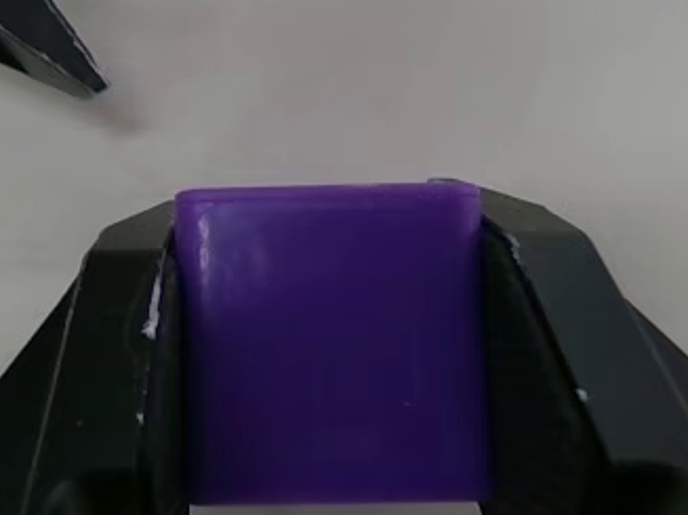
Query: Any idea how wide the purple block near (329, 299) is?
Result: I'd say 2.8 centimeters.
